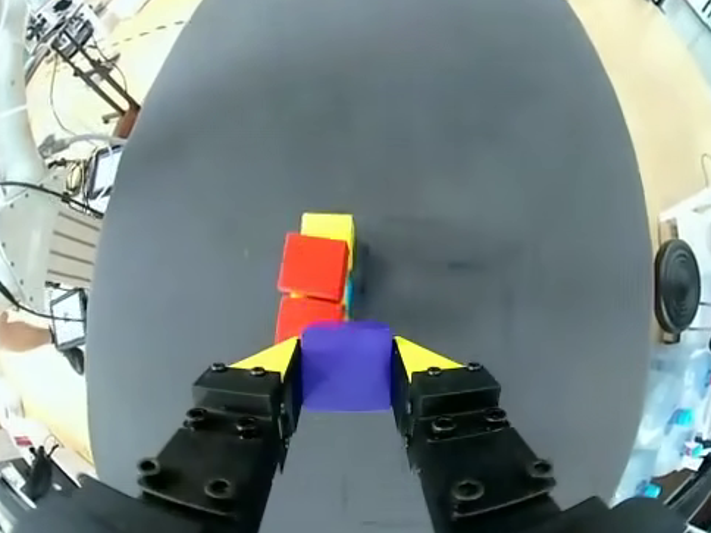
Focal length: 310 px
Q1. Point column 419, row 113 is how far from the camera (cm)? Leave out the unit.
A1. 28.7

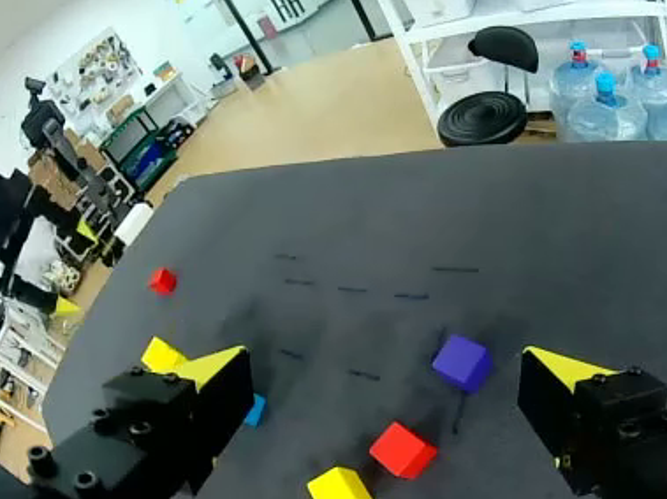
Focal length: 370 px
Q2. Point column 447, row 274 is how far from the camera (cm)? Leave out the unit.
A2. 33.2

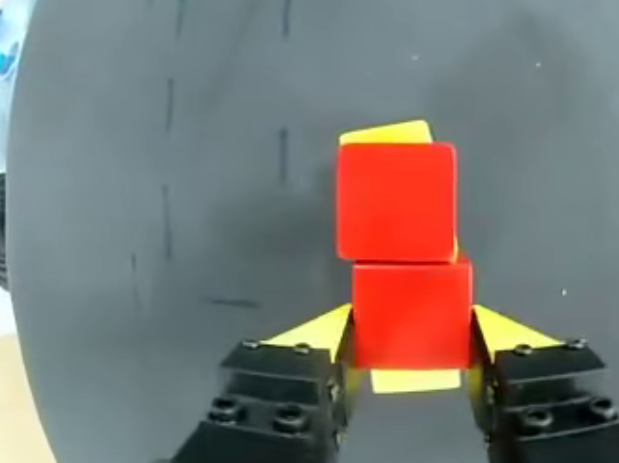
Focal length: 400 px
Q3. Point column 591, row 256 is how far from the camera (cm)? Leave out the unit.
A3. 18.6

